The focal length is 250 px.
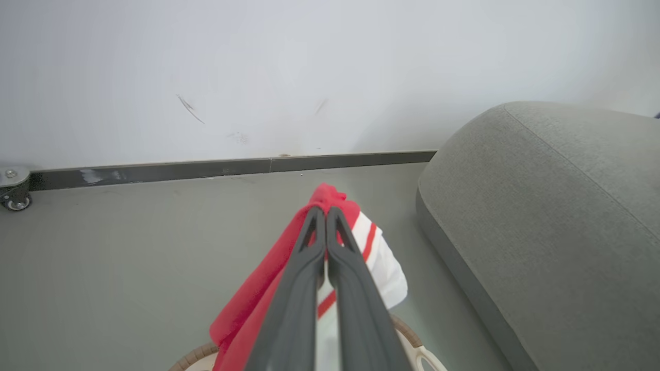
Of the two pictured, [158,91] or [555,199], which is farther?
[158,91]

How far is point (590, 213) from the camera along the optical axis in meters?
0.307

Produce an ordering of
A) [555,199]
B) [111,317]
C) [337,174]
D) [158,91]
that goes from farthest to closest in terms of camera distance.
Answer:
[337,174] > [158,91] > [111,317] > [555,199]

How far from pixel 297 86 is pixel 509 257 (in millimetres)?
501

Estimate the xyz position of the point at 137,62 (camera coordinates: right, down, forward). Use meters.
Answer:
(-0.321, -0.223, 0.401)

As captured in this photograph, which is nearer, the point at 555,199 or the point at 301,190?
the point at 555,199

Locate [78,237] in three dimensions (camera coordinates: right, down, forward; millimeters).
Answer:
(-471, 77, 445)

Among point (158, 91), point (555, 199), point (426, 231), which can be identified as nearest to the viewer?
point (555, 199)

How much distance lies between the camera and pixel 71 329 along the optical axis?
35.5 centimetres

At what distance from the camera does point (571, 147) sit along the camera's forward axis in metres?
0.343

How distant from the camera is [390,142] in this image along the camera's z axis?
0.753 meters

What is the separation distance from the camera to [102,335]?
362 millimetres

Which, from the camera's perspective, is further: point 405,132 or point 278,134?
point 405,132

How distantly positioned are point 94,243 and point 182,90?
1.076ft

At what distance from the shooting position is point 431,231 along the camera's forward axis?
1.842 feet

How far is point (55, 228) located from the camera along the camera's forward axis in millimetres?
444

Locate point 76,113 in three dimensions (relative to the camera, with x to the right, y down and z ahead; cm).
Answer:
(-45.3, -14.7, 42.1)

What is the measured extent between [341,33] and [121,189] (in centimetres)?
56.3

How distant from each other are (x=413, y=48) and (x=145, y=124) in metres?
0.577

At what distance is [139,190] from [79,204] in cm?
11.0

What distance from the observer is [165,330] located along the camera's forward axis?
15.29 inches

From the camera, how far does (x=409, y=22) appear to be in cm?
49.5

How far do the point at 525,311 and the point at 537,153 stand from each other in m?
0.241
